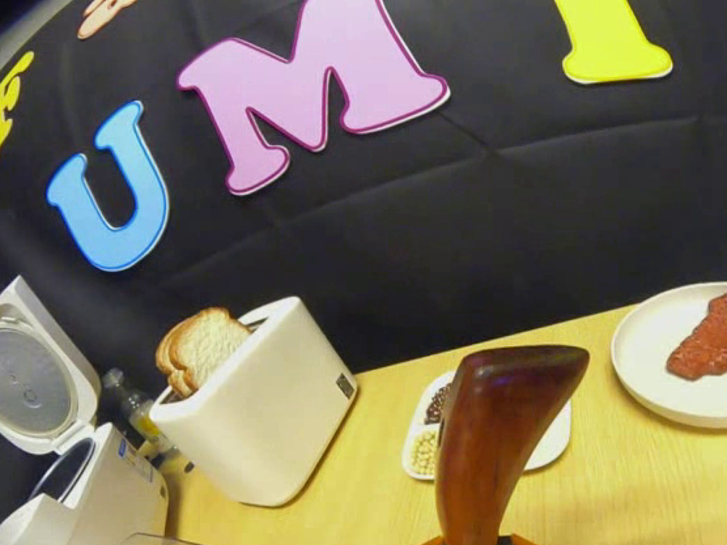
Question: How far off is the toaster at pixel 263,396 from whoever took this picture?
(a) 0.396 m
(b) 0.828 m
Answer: a

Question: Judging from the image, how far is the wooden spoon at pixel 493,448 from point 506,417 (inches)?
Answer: 0.4 in.

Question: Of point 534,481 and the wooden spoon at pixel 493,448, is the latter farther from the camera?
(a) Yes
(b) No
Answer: b

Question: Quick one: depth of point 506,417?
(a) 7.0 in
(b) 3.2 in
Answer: b

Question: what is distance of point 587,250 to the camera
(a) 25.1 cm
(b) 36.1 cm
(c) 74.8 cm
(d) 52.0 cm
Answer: d

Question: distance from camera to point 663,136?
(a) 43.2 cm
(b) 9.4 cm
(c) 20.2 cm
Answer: a

